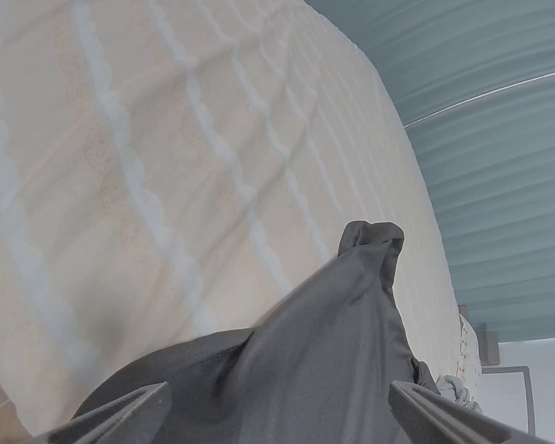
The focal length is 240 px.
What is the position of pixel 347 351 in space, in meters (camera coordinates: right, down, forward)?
(0.078, 0.140, 0.231)

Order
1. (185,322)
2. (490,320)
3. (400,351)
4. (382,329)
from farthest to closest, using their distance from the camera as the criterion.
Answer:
1. (490,320)
2. (400,351)
3. (382,329)
4. (185,322)

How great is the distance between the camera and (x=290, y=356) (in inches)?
6.58

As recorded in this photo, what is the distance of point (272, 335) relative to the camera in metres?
0.156

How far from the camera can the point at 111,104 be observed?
136 millimetres

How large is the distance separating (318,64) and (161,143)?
1.365 feet

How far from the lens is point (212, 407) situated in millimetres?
111

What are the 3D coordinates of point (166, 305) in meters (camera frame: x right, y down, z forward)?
(-0.066, 0.047, 0.126)

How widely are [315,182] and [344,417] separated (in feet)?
0.895

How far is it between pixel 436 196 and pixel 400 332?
1383mm

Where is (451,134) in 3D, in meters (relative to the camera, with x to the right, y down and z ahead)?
(1.036, -0.577, 1.248)

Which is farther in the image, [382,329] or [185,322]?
[382,329]

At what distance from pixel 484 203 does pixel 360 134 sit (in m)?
1.326

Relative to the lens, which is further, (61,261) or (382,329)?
(382,329)

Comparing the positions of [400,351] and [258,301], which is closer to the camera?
[258,301]

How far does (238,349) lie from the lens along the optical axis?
0.136 metres

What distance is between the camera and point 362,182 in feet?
1.317

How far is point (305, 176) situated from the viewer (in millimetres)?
271

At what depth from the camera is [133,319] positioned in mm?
111

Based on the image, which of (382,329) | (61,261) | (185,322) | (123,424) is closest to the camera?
(123,424)

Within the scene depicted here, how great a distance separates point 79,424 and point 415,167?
1.235m

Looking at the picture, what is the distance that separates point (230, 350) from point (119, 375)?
6.6cm

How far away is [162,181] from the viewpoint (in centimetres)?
14.9
